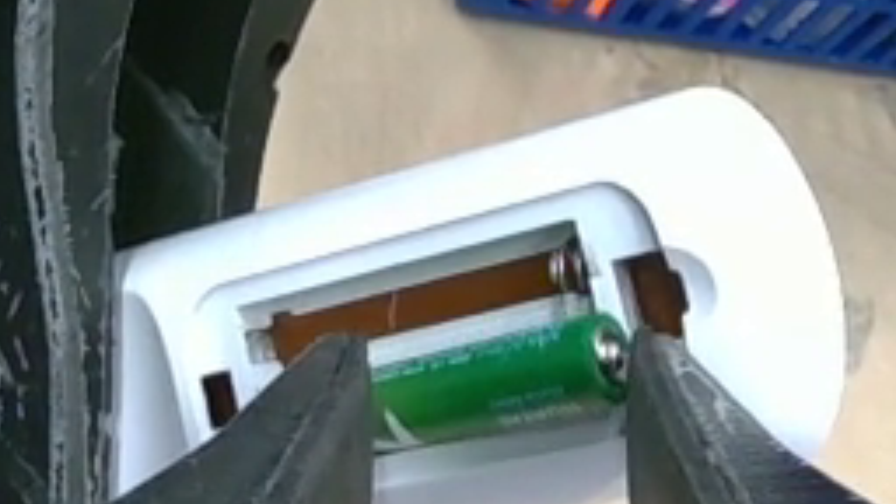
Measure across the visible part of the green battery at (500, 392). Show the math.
Actual size ≈ 1.0 cm
Edge pixels: (491, 341), (508, 431)
Apparent size = sqrt((508 - 491)^2 + (431 - 341)^2) = 92 px
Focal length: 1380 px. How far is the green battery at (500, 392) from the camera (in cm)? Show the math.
Distance from the camera = focal length * actual size / apparent size = 1380 * 1.0 / 92 = 15.0 cm
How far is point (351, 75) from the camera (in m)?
0.488
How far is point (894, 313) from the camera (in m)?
0.519
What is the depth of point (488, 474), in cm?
15.9
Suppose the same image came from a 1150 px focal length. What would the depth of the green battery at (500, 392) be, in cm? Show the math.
Distance from the camera = focal length * actual size / apparent size = 1150 * 1.0 / 92 = 12.5 cm
